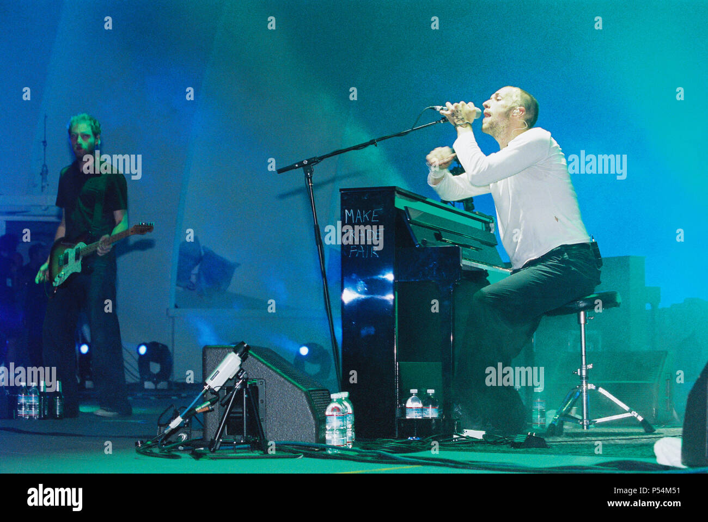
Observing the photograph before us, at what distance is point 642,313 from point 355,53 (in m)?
3.65

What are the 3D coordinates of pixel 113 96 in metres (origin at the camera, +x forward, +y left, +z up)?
(7.46, 2.46, 1.69)

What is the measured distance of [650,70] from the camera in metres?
6.23

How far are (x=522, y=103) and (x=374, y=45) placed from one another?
11.8 feet

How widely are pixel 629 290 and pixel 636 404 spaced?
1223 millimetres

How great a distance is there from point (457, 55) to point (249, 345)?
183 inches

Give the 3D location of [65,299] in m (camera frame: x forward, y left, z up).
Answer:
(5.00, 1.98, -0.26)

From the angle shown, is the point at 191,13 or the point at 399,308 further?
the point at 191,13

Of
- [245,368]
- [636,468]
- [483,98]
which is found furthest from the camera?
[483,98]

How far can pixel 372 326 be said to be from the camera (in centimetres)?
370

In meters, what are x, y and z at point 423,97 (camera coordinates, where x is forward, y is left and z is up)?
(7.09, -0.68, 1.59)

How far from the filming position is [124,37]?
7375mm

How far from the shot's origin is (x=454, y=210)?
4.36 meters

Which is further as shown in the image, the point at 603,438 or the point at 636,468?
the point at 603,438

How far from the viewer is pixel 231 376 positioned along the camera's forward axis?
120 inches

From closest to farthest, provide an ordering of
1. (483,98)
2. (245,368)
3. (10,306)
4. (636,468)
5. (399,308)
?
(636,468) → (245,368) → (399,308) → (10,306) → (483,98)

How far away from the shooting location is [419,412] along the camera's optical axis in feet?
11.8

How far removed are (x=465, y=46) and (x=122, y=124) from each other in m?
3.56

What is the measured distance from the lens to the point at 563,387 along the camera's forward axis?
506cm

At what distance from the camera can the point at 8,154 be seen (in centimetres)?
729

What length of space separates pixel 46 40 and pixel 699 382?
6.91m

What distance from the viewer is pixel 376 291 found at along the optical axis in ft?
12.2

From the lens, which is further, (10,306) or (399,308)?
(10,306)
